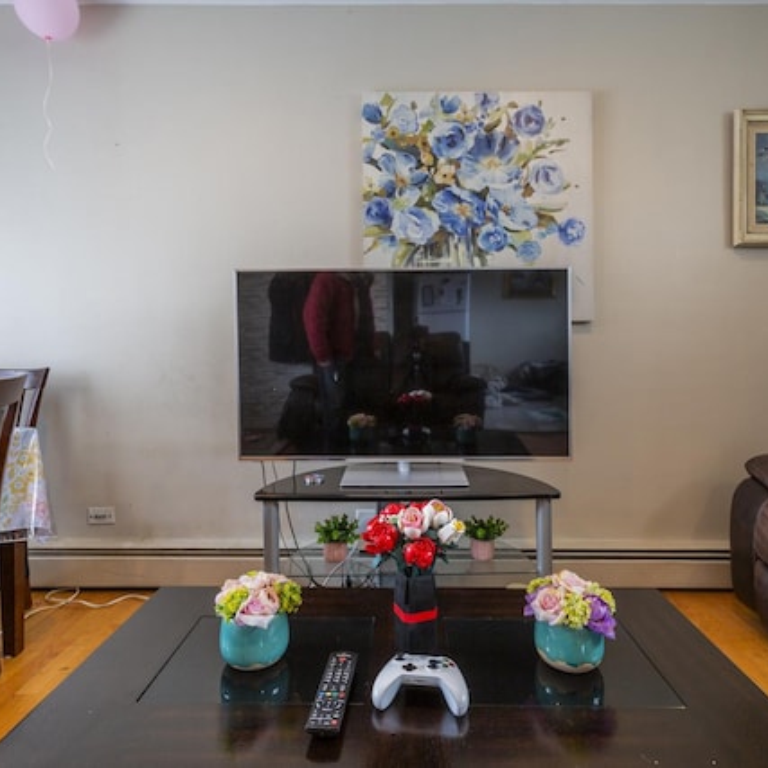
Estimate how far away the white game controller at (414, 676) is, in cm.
98.6
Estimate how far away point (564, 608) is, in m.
1.075
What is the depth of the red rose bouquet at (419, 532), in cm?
111.7
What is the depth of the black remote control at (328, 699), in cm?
96.6
